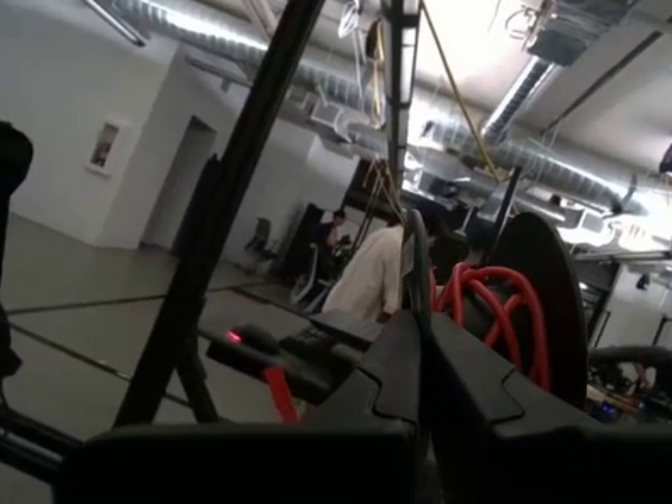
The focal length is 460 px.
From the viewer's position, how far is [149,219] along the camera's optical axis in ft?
18.425

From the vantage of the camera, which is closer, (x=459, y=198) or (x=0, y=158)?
(x=0, y=158)

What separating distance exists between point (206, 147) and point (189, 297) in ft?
18.807

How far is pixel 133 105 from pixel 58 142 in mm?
881

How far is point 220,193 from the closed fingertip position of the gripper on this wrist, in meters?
0.513

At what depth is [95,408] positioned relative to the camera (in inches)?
90.54

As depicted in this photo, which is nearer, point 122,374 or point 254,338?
point 254,338

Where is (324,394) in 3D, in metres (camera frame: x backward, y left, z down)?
(-0.979, 0.023, 0.305)

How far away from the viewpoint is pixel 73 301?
3.553 meters

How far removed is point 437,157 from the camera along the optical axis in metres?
5.072

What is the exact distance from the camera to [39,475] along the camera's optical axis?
612mm

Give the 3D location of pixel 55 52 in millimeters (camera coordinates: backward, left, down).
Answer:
(-5088, 2968, -2122)

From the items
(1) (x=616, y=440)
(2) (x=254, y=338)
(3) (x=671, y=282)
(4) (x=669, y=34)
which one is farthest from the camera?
(3) (x=671, y=282)

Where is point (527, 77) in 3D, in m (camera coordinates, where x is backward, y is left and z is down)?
(-3.054, -1.335, -1.218)

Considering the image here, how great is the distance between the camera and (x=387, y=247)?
2.587 meters

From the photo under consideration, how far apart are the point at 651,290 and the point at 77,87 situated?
668.5cm

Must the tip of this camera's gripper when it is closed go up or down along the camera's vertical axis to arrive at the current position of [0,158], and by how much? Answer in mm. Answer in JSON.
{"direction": "up", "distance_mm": 126}

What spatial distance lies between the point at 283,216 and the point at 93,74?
2513 millimetres

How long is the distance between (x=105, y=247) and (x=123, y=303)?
5.618ft

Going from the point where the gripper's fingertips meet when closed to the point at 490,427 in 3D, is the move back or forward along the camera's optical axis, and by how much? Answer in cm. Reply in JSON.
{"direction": "back", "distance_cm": 5.0}

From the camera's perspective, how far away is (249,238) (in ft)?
18.284

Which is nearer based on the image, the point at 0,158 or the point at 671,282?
the point at 0,158

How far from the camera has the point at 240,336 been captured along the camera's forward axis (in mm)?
1048

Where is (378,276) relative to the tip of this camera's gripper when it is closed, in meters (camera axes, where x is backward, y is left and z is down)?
(-2.443, -0.225, 0.119)

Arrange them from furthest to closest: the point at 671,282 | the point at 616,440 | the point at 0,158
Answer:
the point at 671,282
the point at 0,158
the point at 616,440

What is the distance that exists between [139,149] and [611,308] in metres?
5.572

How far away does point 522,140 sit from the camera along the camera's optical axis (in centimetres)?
399.2
